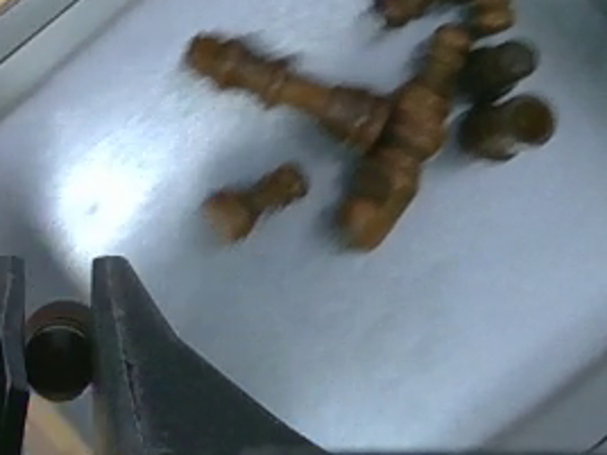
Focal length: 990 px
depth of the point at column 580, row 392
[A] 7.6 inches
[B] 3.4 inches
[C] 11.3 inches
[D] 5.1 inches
C
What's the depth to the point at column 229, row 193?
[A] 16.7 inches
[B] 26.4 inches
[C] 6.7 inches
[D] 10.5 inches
D
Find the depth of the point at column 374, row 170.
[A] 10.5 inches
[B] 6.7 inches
A
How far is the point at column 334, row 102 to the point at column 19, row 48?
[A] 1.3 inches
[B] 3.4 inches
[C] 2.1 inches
B
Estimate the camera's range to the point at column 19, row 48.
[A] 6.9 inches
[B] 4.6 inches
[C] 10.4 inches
C
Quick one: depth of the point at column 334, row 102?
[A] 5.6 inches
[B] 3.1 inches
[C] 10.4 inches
C
